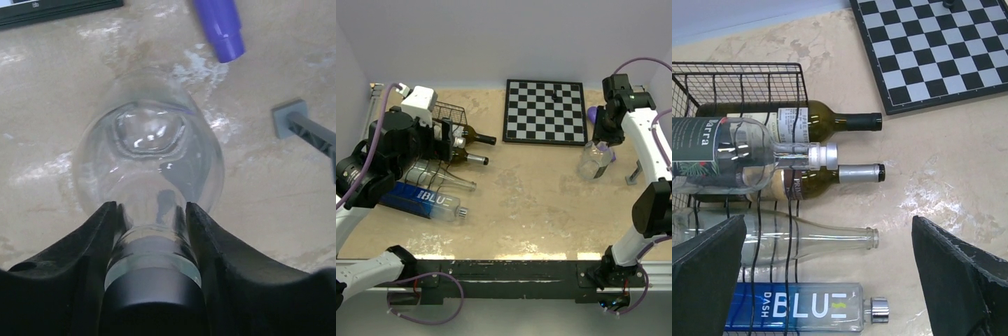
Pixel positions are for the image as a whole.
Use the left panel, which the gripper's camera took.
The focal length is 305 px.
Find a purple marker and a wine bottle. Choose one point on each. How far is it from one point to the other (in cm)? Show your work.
Purple marker: pixel (219, 25), depth ≈ 24.5 cm
Wine bottle: pixel (147, 154), depth ≈ 16.0 cm
Gap in the image plane ≈ 12.3 cm
Depth gap = 24.5 - 16.0 = 8.5 cm
Distance = sqrt(gap in the image plane^2 + depth gap^2) = sqrt(12.3^2 + 8.5^2) = 15.0 cm
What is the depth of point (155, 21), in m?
0.27
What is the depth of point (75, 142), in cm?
31.1
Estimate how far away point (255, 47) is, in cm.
28.1
